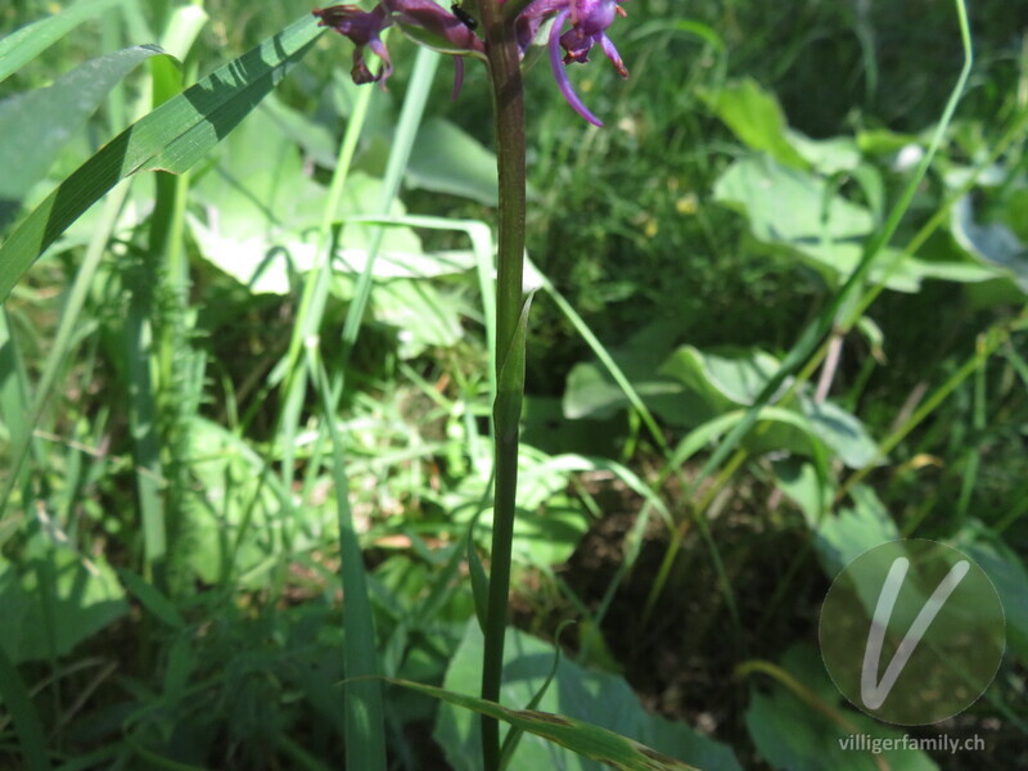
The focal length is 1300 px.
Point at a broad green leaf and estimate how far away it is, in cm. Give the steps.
Location: (789, 203)
Endpoints: (718, 179), (869, 231)
Apparent size = √((869 − 718)² + (231 − 179)²) = 160 px
True size ≈ 7.0 cm
Depth = focal length × true size ÷ apparent size = 1300 × 7.0 ÷ 160 = 56.9 cm
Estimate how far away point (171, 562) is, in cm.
44.7
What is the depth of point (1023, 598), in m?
0.484
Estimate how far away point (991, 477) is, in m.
0.557
